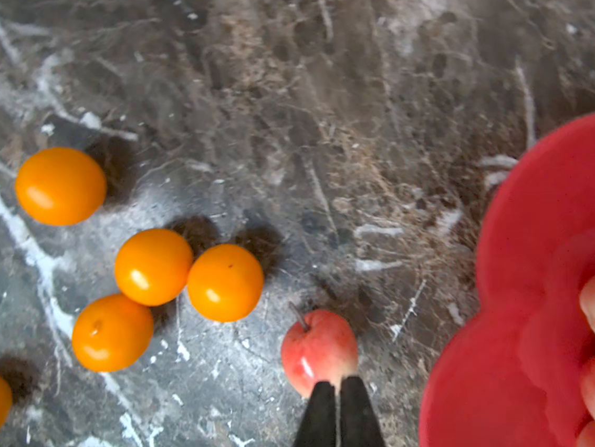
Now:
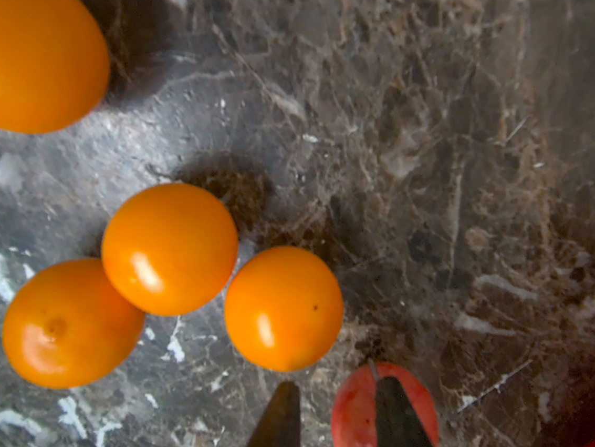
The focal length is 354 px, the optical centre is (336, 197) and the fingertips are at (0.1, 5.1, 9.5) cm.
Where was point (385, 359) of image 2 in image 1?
[318, 311]
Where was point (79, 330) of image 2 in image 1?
[109, 323]
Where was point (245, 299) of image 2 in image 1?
[193, 277]
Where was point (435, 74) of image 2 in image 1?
[272, 120]
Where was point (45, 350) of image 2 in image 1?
[93, 339]
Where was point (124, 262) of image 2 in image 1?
[127, 278]
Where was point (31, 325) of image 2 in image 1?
[84, 329]
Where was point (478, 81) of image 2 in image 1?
[297, 114]
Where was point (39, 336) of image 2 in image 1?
[89, 333]
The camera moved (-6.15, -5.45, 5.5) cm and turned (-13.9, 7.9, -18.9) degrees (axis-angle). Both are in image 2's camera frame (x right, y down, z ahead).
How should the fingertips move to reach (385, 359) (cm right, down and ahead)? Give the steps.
Match in image 1: (318, 311)
Lens distortion: small
Without the rotation = (318, 311) rotated by (13.9, -7.9, 18.9) degrees = (249, 205)
Disparity in y = 205 − 359 = -154 px
Pixels from centre = 205 − 197 = 8 px
Depth = (focal length × move down − pixels from centre × move ahead) ÷ disparity = (354 × (-5.45) − 8 × 5.5) ÷ (-154) = (-1929.3 − 44) ÷ (-154) = -1973.3 ÷ (-154) = 12.8 cm
Right of the camera ≈ 1.8 cm
Down from the camera ≈ 5.5 cm
From the fingertips = (right, down, depth) − fingertips = (1.8, 5.5, 12.8) − (0.1, 5.1, 9.5) = (1.7, 0.4, 3.3) cm
Between the fingers? no
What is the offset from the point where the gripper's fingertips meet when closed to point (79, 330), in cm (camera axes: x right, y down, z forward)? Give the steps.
Match in image 1: (109, 323)
Lens distortion: small
Without the rotation = (109, 323) rotated by (13.9, -7.9, 18.9) degrees = (25, 149)
Disparity in y = 149 − 330 = -181 px
Pixels from centre = 149 − 197 = -48 px
Depth = (focal length × move down − pixels from centre × move ahead) ÷ disparity = (354 × (-5.45) − (-48) × 5.5) ÷ (-181) = (-1929.3 − (-264)) ÷ (-181) = -1665.3 ÷ (-181) = 9.2 cm
Right of the camera ≈ -6.7 cm
Down from the camera ≈ 3.2 cm
From the fingertips = (right, down, depth) − fingertips = (-6.7, 3.2, 9.2) − (0.1, 5.1, 9.5) = (-6.8, -1.9, -0.3) cm
Between the fingers? no
